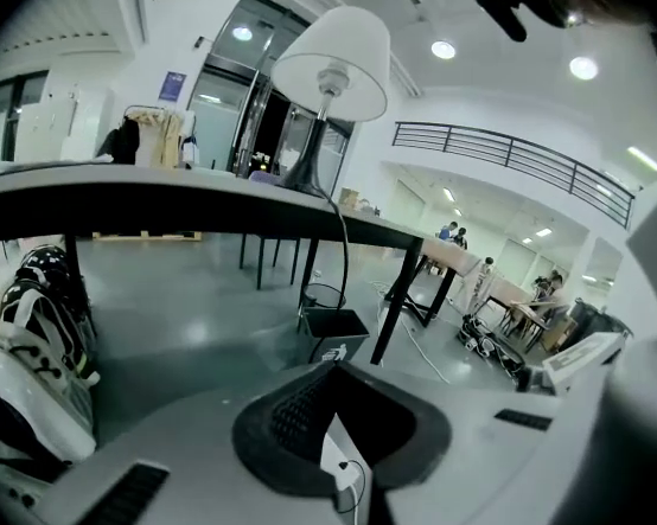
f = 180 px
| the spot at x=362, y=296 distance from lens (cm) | 163.2 |
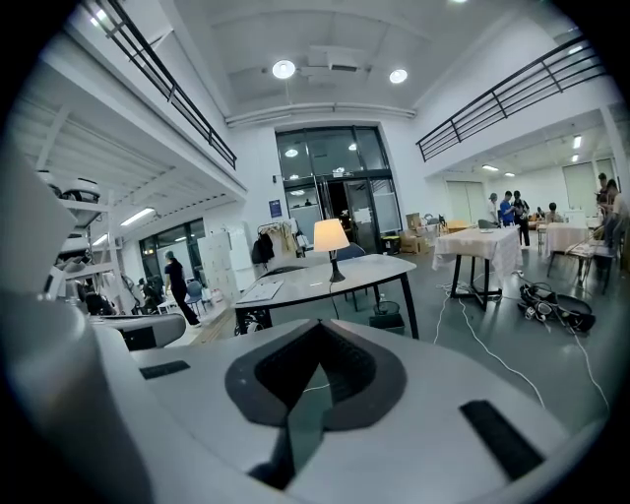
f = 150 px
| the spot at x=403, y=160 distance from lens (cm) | 404.0 |
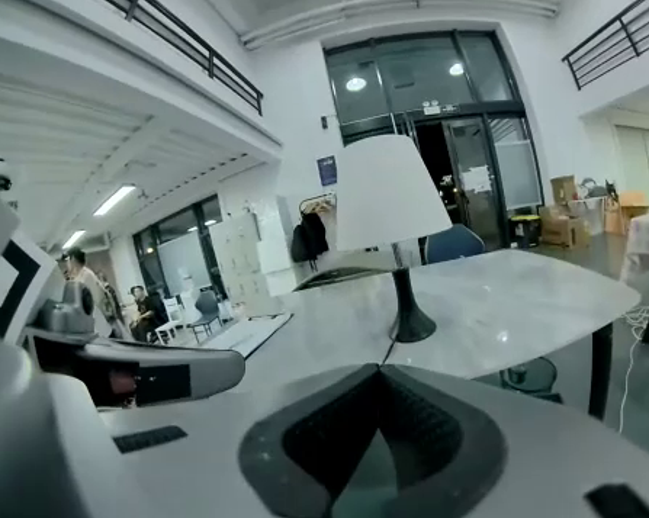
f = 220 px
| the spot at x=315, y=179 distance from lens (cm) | 357.5 |
